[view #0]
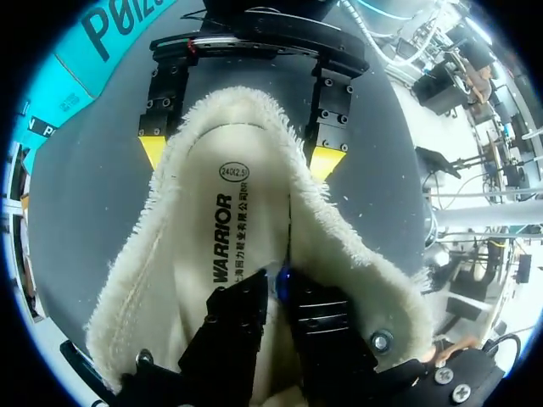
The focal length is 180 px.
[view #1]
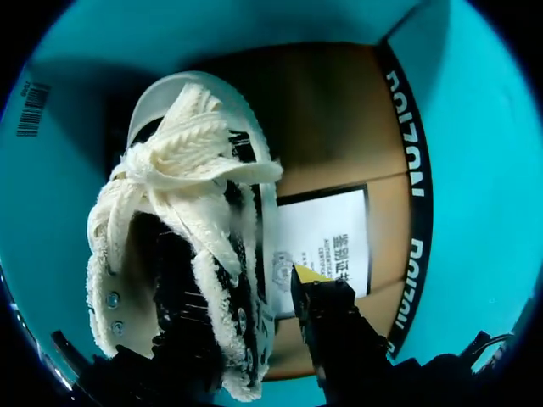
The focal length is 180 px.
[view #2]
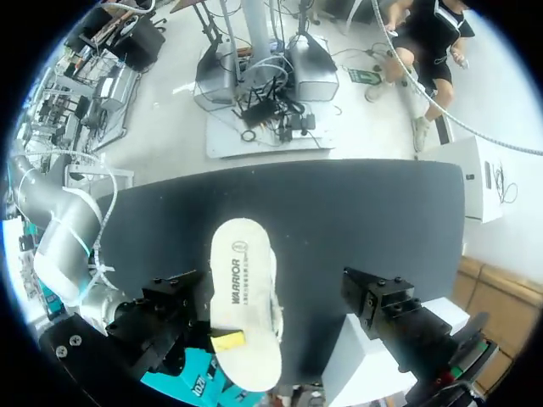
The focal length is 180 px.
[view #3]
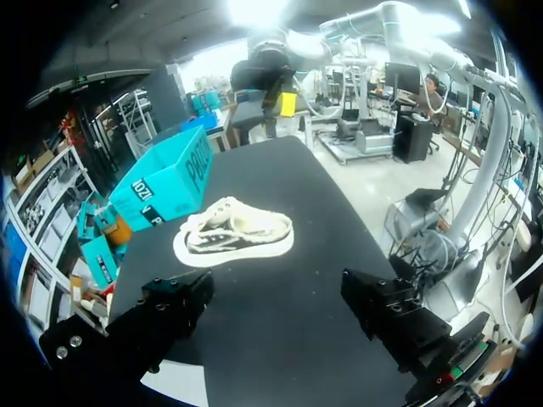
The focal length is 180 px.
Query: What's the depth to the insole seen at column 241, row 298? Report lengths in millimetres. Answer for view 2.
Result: 176
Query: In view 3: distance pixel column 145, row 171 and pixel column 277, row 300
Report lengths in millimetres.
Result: 702
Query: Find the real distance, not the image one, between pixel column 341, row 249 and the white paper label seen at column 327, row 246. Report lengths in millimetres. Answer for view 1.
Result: 14
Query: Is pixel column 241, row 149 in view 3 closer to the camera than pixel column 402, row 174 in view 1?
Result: no
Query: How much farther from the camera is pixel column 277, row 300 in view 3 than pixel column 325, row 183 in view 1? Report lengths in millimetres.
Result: 138
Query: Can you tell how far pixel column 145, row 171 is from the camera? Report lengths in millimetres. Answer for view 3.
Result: 587
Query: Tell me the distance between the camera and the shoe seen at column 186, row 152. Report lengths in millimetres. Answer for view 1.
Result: 59
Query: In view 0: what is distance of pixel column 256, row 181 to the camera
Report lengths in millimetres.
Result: 108
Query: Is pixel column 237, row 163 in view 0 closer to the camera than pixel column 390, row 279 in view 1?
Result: yes
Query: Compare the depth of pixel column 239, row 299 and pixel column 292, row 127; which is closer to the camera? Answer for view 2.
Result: pixel column 239, row 299
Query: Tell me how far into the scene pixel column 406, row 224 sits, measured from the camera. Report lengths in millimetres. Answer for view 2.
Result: 325
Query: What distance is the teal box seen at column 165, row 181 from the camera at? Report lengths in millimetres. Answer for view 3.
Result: 395
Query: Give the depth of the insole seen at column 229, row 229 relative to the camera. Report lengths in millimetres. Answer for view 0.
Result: 104
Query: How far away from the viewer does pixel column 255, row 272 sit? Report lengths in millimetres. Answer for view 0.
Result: 105
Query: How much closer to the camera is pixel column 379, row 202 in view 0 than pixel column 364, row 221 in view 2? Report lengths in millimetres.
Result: 192
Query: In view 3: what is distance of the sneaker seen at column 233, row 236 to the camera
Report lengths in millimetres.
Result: 283
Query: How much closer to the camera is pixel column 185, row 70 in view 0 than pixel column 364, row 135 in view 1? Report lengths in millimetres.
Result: 59
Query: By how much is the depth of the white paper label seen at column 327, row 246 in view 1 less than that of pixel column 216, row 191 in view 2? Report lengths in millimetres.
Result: 203
